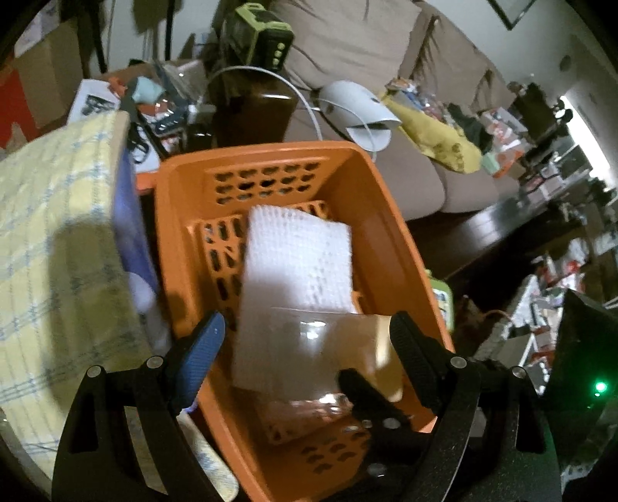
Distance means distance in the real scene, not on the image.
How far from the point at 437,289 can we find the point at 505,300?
1030 mm

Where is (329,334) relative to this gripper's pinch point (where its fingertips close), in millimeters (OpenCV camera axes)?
(23, 52, 100)

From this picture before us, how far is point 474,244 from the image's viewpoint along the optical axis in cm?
128.8

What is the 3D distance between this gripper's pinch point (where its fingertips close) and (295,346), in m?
0.108

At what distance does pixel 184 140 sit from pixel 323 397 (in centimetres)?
47.8

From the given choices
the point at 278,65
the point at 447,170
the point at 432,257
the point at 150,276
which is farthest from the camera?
the point at 432,257

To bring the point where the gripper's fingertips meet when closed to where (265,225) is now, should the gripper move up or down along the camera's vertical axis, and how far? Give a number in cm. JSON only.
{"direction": "up", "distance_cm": 6.0}

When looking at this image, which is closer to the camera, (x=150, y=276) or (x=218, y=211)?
(x=150, y=276)

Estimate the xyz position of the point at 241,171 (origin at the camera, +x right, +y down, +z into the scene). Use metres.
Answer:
(-0.069, -0.083, 0.240)

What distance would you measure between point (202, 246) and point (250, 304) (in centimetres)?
9.2

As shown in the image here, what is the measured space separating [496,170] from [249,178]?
1.214 metres

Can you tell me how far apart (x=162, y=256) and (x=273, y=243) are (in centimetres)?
12.0

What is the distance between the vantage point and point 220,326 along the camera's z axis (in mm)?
107

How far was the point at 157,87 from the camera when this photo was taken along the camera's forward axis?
1.201ft

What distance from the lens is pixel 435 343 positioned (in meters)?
0.081

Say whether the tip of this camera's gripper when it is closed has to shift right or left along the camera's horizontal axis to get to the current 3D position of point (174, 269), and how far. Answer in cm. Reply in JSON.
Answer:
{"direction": "left", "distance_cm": 10.0}

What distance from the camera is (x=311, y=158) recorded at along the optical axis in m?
0.260

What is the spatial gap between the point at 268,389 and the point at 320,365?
0.184ft

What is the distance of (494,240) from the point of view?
1428 mm

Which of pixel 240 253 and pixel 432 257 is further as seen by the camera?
pixel 432 257

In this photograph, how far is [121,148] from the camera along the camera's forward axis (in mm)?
154

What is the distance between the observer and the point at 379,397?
0.102 meters

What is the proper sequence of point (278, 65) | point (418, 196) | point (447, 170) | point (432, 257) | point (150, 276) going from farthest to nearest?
point (432, 257)
point (447, 170)
point (418, 196)
point (278, 65)
point (150, 276)

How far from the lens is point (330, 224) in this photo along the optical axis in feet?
0.923

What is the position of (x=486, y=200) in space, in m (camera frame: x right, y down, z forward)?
(0.814, -0.216, 0.844)

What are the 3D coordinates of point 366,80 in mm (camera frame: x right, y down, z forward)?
(192, -542, 611)

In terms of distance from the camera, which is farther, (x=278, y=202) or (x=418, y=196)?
(x=418, y=196)
